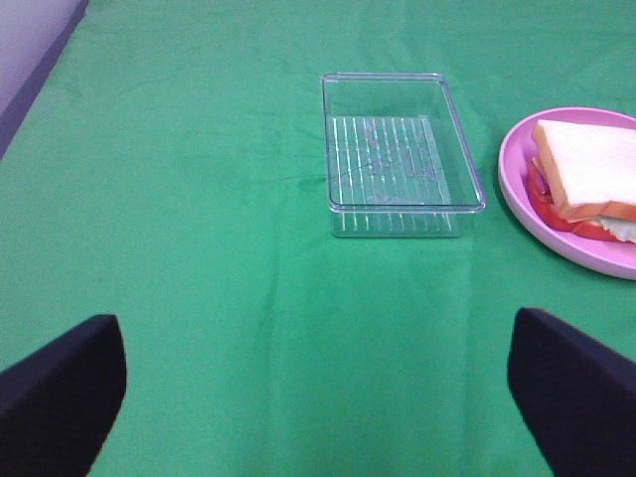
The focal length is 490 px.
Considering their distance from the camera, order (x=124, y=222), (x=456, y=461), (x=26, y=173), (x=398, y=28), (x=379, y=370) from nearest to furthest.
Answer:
1. (x=456, y=461)
2. (x=379, y=370)
3. (x=124, y=222)
4. (x=26, y=173)
5. (x=398, y=28)

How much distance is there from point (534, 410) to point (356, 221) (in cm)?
33.3

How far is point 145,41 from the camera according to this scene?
0.636 m

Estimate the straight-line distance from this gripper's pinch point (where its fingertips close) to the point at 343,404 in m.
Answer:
0.254

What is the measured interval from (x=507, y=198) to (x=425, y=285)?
0.124 metres

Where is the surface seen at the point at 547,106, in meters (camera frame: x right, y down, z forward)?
(0.271, -0.129, 0.580)

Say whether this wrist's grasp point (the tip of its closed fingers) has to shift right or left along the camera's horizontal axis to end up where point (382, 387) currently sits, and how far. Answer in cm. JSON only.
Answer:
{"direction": "right", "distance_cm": 4.8}

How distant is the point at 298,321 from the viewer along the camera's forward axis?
392 millimetres

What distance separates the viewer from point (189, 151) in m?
0.511

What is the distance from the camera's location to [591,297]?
41.6 centimetres

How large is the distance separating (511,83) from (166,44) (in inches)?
17.17

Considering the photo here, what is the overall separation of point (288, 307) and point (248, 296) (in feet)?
0.113

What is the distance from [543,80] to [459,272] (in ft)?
1.068

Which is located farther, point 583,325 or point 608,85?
point 608,85

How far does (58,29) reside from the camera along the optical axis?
65.5 centimetres

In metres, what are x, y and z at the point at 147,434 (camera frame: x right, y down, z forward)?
(-0.114, 0.147, 0.334)

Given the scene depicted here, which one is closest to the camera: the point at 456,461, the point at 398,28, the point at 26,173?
the point at 456,461

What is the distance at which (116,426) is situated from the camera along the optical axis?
1.105 ft

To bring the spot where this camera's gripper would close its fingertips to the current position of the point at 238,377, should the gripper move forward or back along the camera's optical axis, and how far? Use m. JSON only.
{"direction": "forward", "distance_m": 0.241}

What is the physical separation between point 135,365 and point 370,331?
0.586ft

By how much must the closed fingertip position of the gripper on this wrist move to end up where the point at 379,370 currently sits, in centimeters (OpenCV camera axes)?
(4.7, 8.3, 24.8)

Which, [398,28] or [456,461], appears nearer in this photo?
[456,461]

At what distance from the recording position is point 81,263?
419mm

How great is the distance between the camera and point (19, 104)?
572mm

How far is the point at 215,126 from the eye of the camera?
0.537 meters

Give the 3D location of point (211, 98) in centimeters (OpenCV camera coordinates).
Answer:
(-12.1, -13.6, 56.8)

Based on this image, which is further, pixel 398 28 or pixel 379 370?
pixel 398 28
